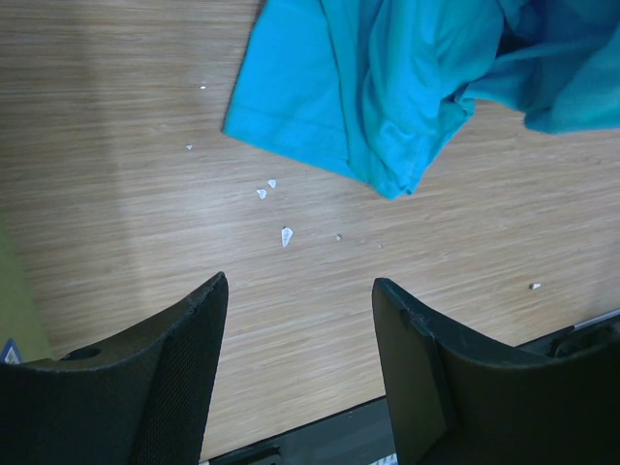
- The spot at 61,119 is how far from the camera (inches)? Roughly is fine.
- 8 inches
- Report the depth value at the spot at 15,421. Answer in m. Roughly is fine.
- 0.04 metres
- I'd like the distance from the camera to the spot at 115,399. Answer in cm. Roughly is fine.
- 6 centimetres
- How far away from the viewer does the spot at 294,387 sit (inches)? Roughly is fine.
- 15 inches
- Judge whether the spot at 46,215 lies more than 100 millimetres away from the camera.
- Yes
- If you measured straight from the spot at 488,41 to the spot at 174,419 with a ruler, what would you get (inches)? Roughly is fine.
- 11 inches
